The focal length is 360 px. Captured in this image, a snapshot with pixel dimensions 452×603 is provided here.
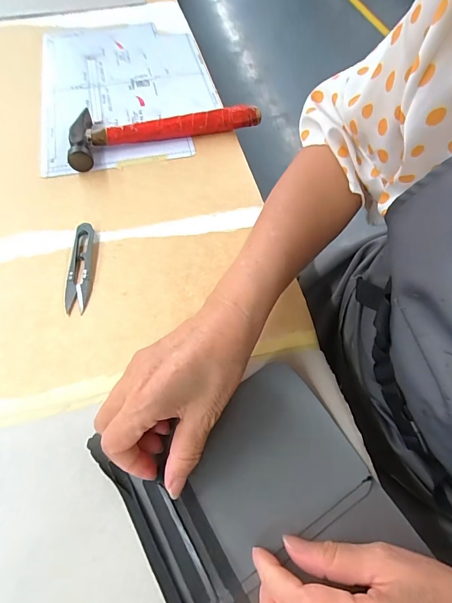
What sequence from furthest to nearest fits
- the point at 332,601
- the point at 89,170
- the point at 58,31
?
1. the point at 58,31
2. the point at 89,170
3. the point at 332,601

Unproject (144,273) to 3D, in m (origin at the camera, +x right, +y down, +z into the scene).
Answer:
(-0.083, -0.029, 0.360)

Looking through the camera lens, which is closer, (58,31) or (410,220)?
(410,220)

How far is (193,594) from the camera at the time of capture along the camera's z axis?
9.19 inches

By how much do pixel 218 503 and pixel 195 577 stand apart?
45 millimetres

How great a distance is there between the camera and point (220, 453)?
27.0 centimetres

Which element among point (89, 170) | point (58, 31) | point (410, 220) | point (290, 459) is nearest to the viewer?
point (410, 220)

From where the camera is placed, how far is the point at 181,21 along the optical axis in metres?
0.642

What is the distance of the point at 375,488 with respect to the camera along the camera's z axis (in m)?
0.263

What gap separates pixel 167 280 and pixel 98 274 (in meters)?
0.070

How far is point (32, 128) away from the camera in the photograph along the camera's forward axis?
47.0 centimetres

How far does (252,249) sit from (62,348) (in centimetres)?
19.1

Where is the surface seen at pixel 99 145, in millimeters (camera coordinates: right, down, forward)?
(-156, -193, 439)

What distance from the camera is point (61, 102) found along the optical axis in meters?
0.501

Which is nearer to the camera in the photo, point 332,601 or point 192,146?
point 332,601

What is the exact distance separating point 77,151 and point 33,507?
36.0 cm

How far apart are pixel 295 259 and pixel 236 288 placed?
0.060m

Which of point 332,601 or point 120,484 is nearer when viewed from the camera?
point 332,601

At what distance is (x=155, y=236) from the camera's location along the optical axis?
387 millimetres

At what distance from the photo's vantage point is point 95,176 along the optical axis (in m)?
0.432

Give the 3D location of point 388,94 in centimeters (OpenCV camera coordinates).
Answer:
(11.2, -14.3, 24.4)

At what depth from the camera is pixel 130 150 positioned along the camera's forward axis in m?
0.447

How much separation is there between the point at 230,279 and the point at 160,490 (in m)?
0.164
